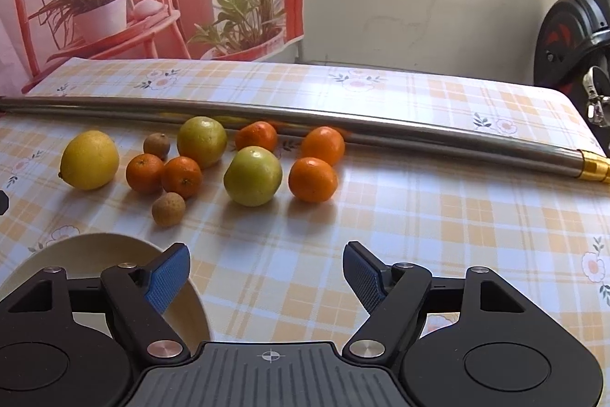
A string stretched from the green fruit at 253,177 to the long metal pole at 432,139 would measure 166 millimeters.
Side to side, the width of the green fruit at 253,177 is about 41 millimeters.
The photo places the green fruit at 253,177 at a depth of 259 millimeters.
